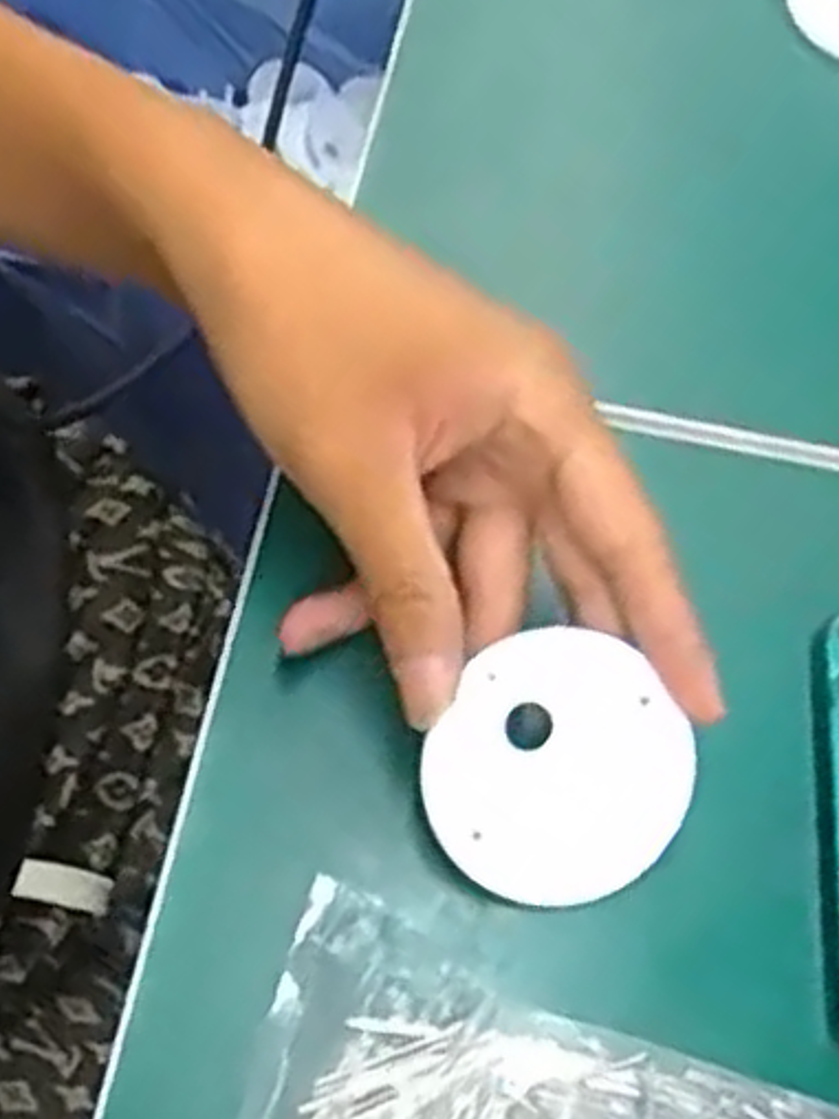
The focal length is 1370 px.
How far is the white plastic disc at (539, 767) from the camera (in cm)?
31.8
